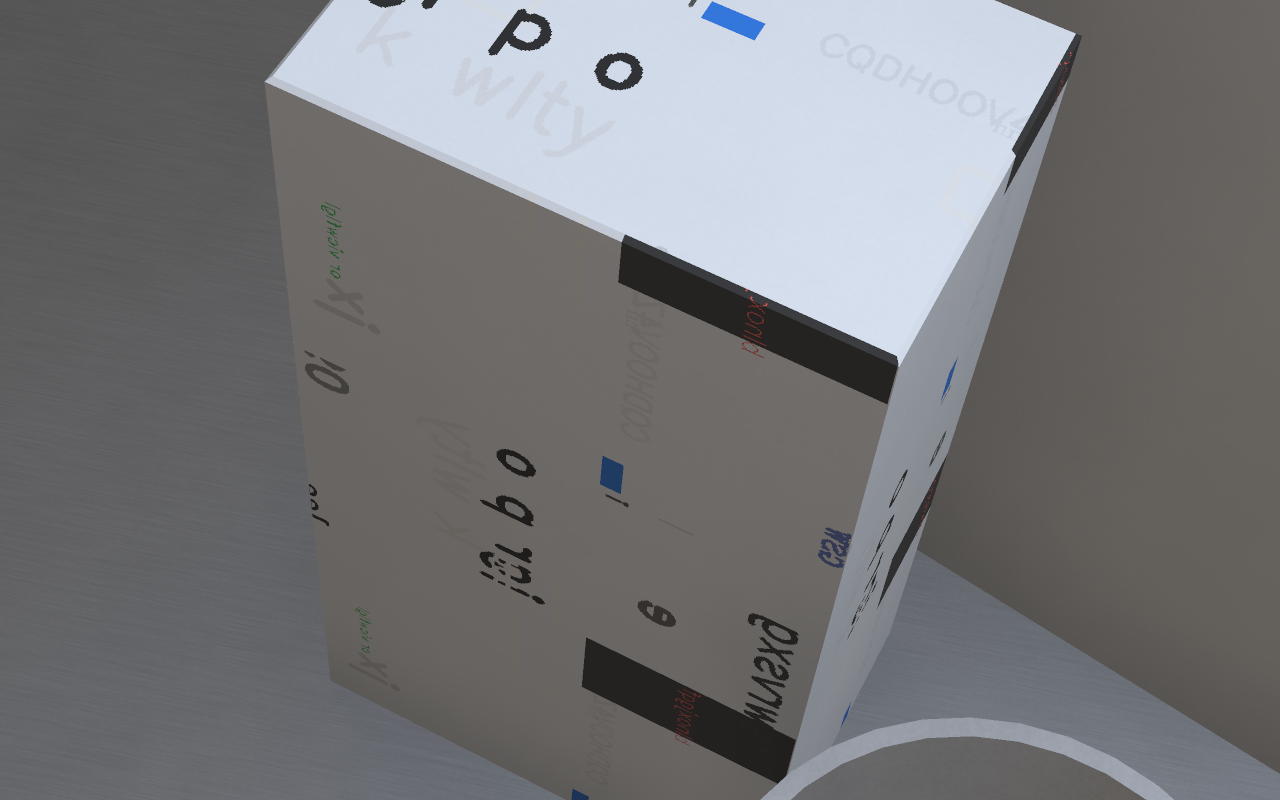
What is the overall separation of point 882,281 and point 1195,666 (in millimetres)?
186

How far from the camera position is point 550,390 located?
1.116 feet

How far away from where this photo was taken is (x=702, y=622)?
0.372 metres

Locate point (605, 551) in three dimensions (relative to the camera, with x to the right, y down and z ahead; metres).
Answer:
(-0.005, 0.024, 0.369)

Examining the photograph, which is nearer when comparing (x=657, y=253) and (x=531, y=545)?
(x=657, y=253)

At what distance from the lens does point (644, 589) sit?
1.223ft

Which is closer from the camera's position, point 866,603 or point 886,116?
point 886,116

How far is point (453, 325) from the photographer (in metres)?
0.339

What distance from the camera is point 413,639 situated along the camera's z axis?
430mm

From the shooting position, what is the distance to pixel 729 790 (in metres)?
0.415

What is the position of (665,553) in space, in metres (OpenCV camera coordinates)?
(0.004, 0.023, 0.361)

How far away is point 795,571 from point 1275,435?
0.324ft

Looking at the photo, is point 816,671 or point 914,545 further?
point 914,545

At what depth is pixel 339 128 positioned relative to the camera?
0.314m

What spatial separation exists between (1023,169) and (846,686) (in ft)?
0.440

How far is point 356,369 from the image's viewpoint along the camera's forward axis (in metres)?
0.363

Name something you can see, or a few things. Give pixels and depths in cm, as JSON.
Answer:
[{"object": "box", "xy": [640, 355], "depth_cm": 32.2}]

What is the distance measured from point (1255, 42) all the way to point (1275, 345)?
6.1cm
